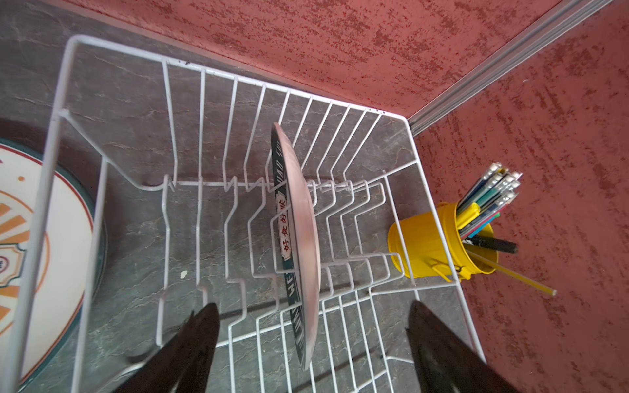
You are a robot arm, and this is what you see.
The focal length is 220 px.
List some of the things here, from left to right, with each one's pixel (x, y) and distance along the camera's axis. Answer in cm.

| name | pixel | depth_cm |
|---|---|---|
| yellow bucket | [426, 254] | 30.8 |
| pencil | [494, 167] | 25.4 |
| pencil | [496, 178] | 25.3 |
| pencil | [505, 198] | 25.2 |
| pencil | [505, 181] | 25.0 |

